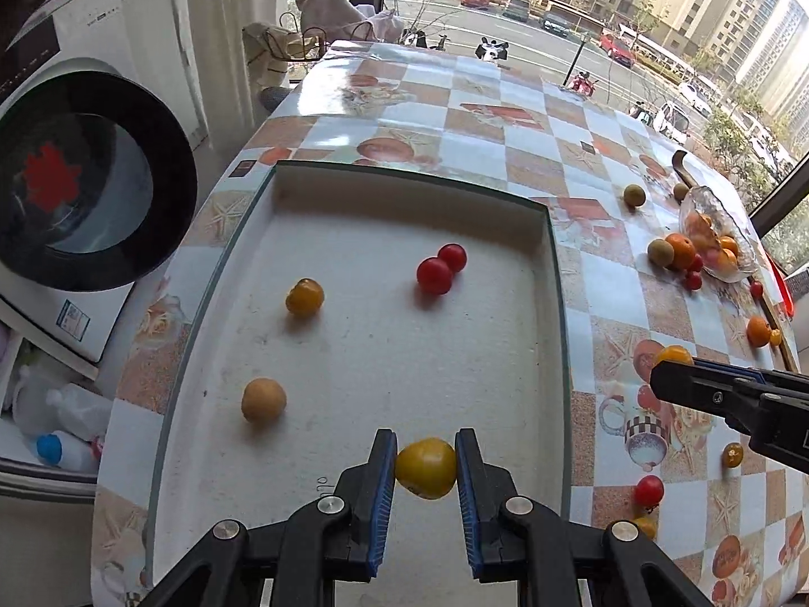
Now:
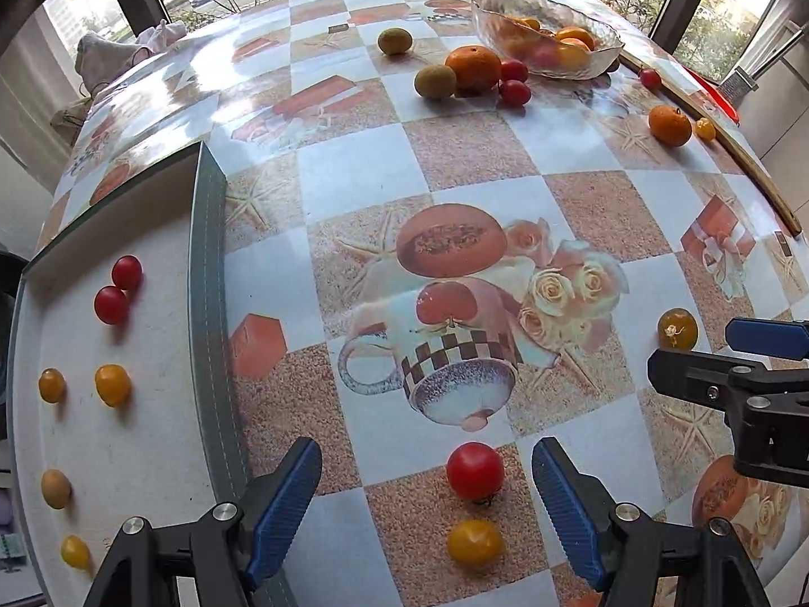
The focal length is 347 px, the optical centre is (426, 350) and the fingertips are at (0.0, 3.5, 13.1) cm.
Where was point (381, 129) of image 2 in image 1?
[627, 268]
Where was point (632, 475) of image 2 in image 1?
[696, 524]
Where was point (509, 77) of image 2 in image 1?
[695, 268]
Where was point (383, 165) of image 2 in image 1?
[628, 297]
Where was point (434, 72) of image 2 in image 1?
[663, 247]
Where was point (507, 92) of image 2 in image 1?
[690, 278]
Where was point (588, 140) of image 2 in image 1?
[717, 327]
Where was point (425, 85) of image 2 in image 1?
[655, 253]
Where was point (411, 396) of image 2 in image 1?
[626, 442]
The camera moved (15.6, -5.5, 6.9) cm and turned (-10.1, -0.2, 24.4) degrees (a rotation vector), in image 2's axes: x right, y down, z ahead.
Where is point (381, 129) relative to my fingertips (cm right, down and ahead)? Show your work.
Same point in image 1: (627, 268)
Lens distortion: too large to triangulate
Depth by eye ≈ 17.9 cm
Right of the camera ≈ -2.7 cm
Down from the camera ≈ -13.4 cm
From the fingertips = (right, down, depth) - fingertips = (-2.7, -13.4, 17.9) - (0.0, 3.5, 13.1) = (-2.7, -16.9, 4.8) cm
Is that point where the fingertips would close? no
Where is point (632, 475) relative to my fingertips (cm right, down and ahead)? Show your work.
Same point in image 1: (696, 524)
Lens distortion: large, but it mostly cancels out here
Without the rotation = (696, 524) rotated by (10.1, 0.2, -24.4) degrees = (721, 336)
Disparity in y = 336 - 475 = -139 px
Pixels from centre = 336 - 350 = -14 px
Depth = (focal length × move down - pixels from centre × move ahead) / disparity = (347 × (-5.5) - (-14) × 6.9) / (-139) = (-1908.5 - (-96.6)) / (-139) = -1811.9 / (-139) = 13.0 cm
Right of the camera ≈ 9.4 cm
Down from the camera ≈ 5.7 cm
From the fingertips = (right, down, depth) - fingertips = (9.4, 5.7, 13.0) - (0.0, 3.5, 13.1) = (9.4, 2.2, -0.1) cm
Is that point where the fingertips would close? no
